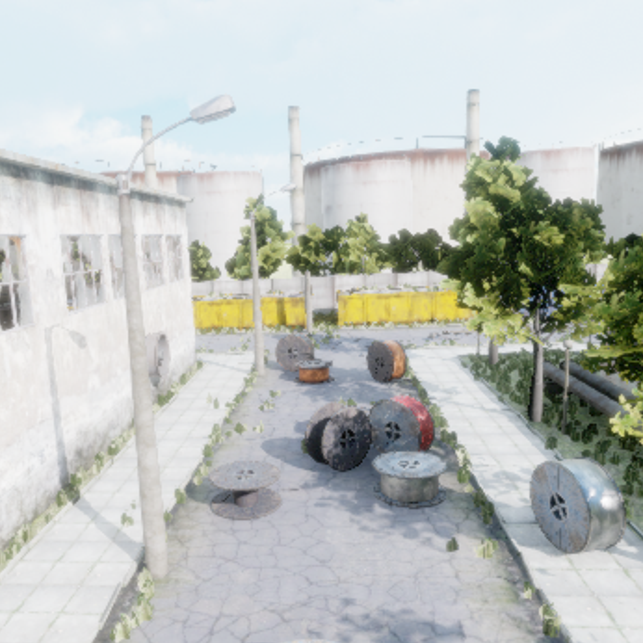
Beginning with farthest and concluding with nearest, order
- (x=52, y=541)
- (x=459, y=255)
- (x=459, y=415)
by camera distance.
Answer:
(x=459, y=415), (x=459, y=255), (x=52, y=541)

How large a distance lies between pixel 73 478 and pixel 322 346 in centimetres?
2462

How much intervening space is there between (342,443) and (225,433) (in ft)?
17.5

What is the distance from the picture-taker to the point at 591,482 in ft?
44.9

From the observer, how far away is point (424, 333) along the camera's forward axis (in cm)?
4478

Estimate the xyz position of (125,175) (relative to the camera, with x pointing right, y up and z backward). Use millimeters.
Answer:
(-4068, 2968, -11990)

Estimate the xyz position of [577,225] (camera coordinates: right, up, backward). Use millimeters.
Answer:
(8846, 3288, -22126)

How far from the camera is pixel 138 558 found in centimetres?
1368

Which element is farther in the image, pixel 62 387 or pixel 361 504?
pixel 62 387

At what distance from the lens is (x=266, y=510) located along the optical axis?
53.7ft

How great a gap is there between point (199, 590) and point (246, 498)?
13.2 feet

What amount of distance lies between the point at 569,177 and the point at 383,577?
8123cm

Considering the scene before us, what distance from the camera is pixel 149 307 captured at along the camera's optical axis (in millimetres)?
27268

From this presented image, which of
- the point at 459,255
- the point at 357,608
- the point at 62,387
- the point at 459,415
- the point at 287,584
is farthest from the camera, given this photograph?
the point at 459,415

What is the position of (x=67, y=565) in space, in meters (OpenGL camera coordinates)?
(-6.14, -5.92, -13.55)

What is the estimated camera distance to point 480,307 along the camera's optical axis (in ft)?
74.6

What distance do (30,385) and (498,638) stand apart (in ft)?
43.1

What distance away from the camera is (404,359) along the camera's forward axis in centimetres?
3021

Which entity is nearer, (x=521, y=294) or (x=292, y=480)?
(x=292, y=480)

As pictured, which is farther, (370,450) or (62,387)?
(370,450)

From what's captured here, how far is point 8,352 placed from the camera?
15.0m

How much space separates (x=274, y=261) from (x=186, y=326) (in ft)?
76.3

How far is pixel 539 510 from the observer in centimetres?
1500
